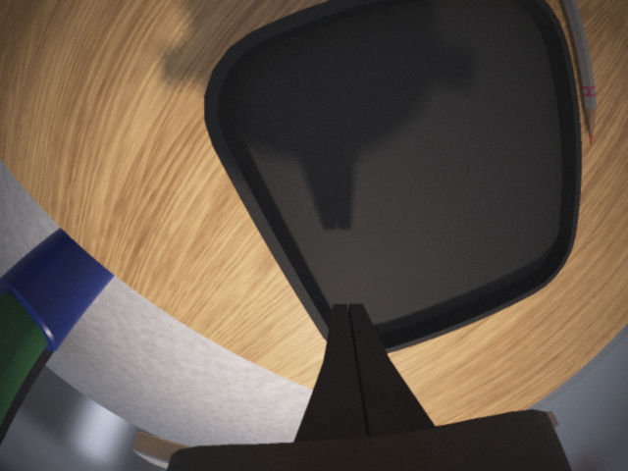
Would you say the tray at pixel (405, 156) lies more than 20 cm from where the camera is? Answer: No.
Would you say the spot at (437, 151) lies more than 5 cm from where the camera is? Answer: Yes.
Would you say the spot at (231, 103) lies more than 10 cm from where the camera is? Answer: No.
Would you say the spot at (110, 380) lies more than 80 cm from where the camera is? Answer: Yes.
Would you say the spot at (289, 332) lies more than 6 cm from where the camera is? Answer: Yes.
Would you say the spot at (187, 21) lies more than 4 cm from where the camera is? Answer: Yes.
